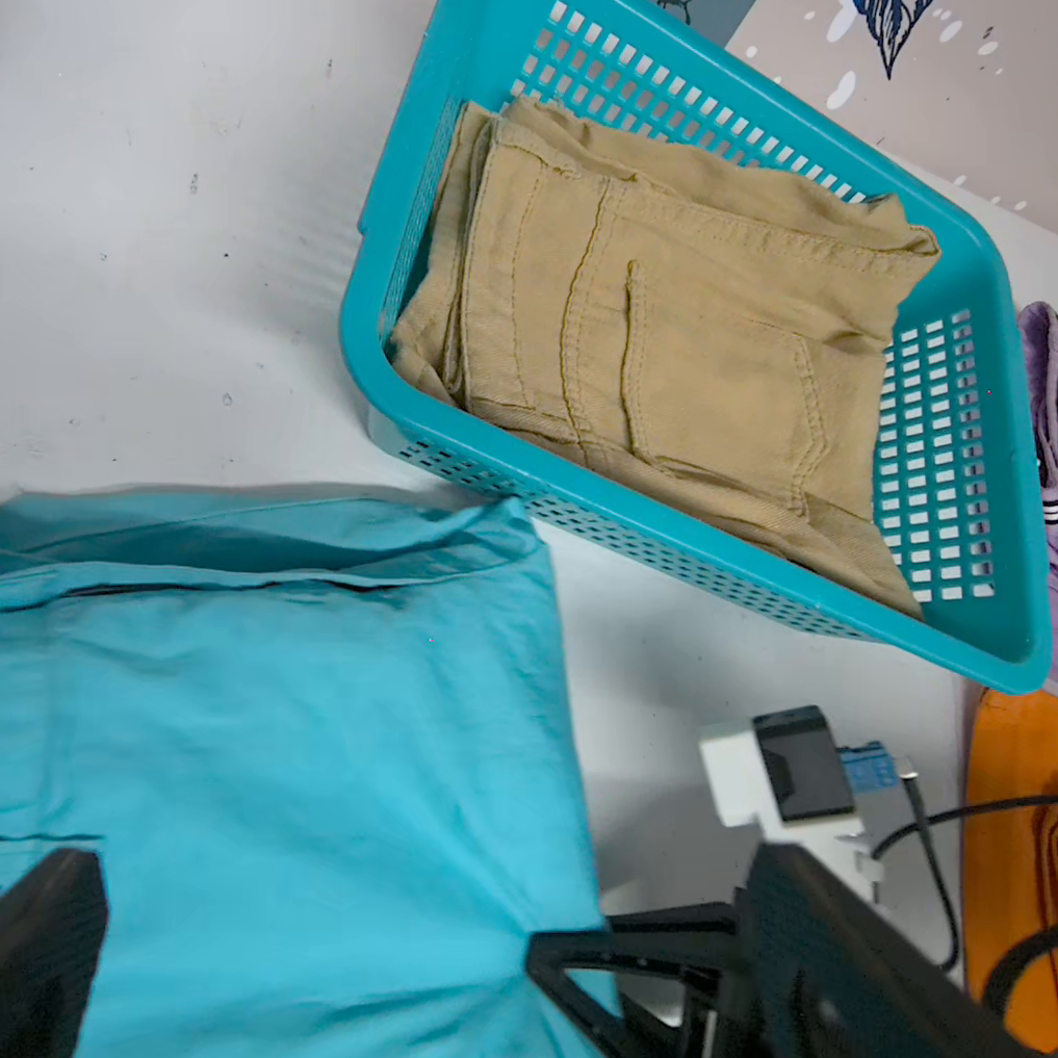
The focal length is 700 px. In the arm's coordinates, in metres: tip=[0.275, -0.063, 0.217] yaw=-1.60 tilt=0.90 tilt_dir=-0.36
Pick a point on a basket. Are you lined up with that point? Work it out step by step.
Basket: pixel (536, 28)
Where the gripper would land if lowered straight down: (246, 805)
Offset right in the image ~ 0.112 m
Offset up in the image ~ 0.347 m
Image right, in the arm's axes = (cos(yaw), sin(yaw)) = (cos(-1.60), sin(-1.60)) = (-0.029, -1.000)
Image up, in the arm's axes = (-sin(yaw), cos(yaw)) = (1.000, -0.029)
Move = offset right * image right + offset up * image up = 0.112 * (-0.029, -1.000) + 0.347 * (1.000, -0.029) = (0.344, -0.122) m
New position = tip + move = (0.275, -0.063) + (0.344, -0.122) = (0.619, -0.185) m
Distance to move = sqrt(0.344**2 + (-0.122)**2) = 0.365 m
Lined up (within 0.02 m)? 0.365 >= 0.02, so no
